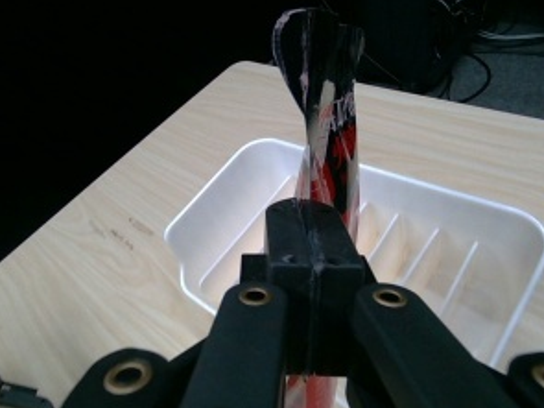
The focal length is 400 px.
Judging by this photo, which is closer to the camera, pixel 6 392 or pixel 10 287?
pixel 6 392

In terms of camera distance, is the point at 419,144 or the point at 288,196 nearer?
the point at 288,196

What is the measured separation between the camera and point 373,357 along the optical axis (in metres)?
0.064

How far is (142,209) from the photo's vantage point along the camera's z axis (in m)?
0.480

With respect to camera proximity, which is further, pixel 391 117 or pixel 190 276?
pixel 391 117

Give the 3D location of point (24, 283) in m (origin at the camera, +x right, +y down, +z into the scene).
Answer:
(-0.290, 0.093, 0.457)

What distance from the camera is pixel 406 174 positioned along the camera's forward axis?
0.398m

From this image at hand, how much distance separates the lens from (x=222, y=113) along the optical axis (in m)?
0.562

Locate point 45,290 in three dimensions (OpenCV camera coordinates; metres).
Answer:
(-0.255, 0.098, 0.439)

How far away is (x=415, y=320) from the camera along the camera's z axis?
6.6cm

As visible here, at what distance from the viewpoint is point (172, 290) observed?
0.388 metres

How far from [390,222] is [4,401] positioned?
30.5cm

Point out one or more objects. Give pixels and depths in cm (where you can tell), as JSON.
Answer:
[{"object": "tray", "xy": [513, 222], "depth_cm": 24.3}, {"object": "packet", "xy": [323, 126]}]

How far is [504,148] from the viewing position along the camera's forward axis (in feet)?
1.260

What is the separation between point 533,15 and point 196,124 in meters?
1.442

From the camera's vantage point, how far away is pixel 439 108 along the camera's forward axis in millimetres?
444

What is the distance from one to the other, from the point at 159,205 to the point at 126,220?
4.5 centimetres

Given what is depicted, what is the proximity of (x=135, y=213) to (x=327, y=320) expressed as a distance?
436 millimetres
